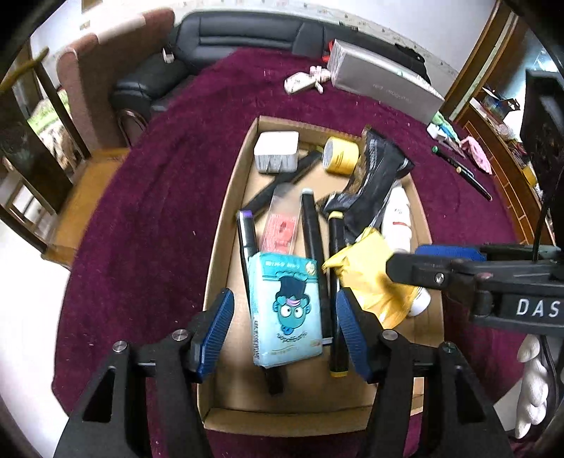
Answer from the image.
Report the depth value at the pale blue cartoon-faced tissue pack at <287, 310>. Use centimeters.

It's roughly 13cm from the lens.

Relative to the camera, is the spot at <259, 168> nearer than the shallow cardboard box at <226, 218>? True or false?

false

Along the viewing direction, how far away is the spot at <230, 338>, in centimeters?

I'd estimate 15cm.

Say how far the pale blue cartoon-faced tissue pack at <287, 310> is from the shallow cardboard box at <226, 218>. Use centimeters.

The distance is about 9cm.

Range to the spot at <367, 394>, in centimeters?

The spot at <367, 394> sits about 15cm away.

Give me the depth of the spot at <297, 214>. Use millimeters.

The spot at <297, 214> sits about 202mm away.

